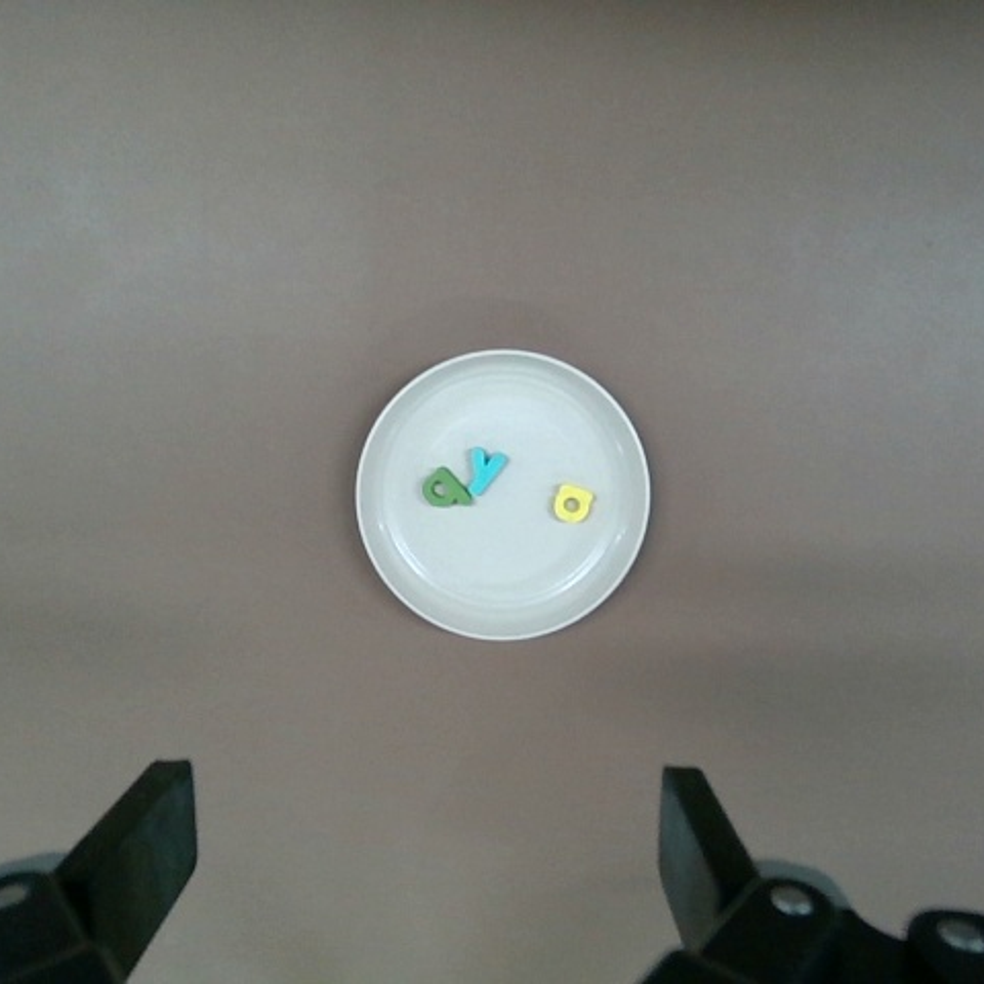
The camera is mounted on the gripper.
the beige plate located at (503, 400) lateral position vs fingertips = Right 0.026 m
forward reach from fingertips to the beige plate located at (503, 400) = 0.392 m
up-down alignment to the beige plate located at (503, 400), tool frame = Up 0.080 m
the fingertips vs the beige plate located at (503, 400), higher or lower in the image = Lower
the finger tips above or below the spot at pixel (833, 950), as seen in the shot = Above
